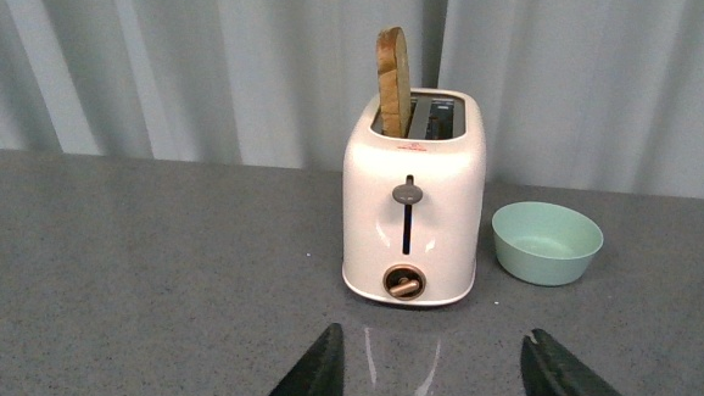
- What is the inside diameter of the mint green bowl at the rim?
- Roughly 12.0 centimeters.
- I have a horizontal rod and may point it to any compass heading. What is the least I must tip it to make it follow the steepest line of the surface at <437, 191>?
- Roughly 83°.
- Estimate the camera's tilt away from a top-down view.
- Roughly 64°.
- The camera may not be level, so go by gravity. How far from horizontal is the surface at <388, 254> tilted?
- Roughly 88°.
